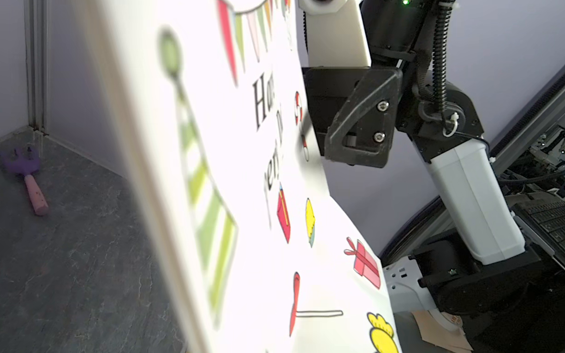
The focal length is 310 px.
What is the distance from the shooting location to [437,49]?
0.947 ft

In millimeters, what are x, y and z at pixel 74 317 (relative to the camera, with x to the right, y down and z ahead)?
(-353, 226, 473)

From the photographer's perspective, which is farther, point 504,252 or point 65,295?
point 65,295

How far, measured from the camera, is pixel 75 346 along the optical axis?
0.446 metres

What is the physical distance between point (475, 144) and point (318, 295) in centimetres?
26.7

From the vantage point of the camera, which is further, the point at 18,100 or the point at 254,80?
the point at 18,100

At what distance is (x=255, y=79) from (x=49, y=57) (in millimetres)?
848

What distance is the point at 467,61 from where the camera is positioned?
62.6 centimetres

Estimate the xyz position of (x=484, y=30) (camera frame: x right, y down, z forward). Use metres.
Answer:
(0.339, -0.235, 0.603)

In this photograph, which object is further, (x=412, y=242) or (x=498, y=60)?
(x=412, y=242)

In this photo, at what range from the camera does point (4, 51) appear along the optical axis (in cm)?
60.9

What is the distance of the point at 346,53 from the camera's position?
231 mm

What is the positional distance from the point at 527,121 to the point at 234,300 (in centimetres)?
74.0

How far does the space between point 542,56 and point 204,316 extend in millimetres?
748

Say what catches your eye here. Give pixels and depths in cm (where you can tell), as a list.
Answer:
- bag (268,202)
- purple toy rake (26,169): 61.3 cm

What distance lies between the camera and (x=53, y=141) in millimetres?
737

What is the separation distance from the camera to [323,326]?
0.156m

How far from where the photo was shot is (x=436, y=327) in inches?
34.98
